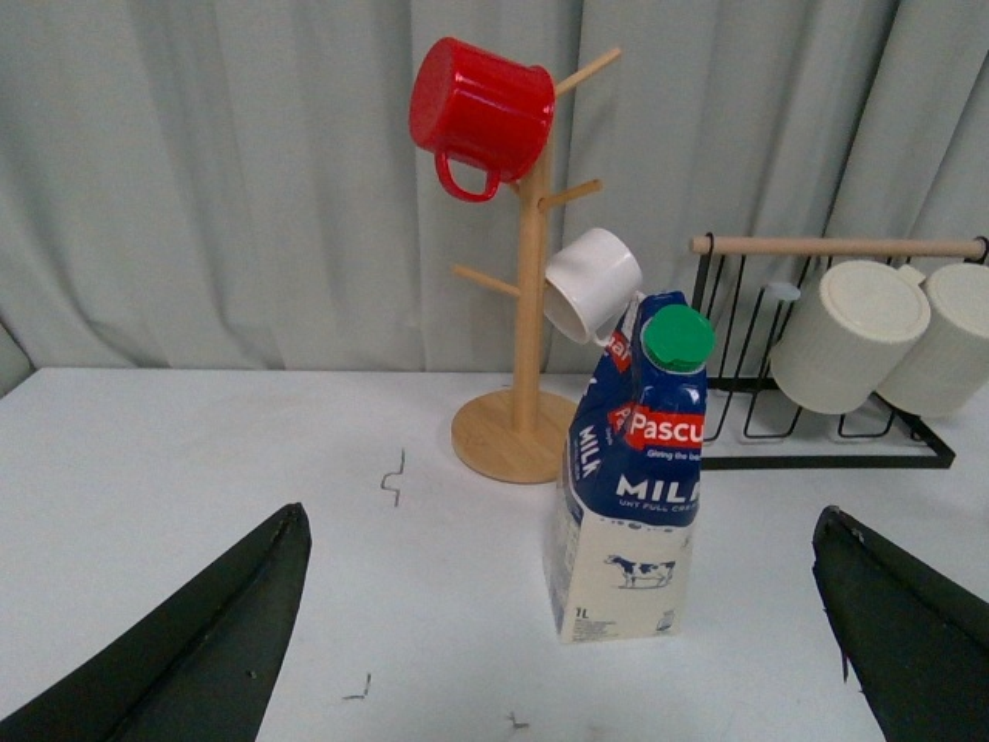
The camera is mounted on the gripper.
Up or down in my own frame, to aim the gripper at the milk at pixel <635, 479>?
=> down
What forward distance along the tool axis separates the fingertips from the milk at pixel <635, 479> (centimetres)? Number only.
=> 14.9
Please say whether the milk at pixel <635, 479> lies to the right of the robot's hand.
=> yep
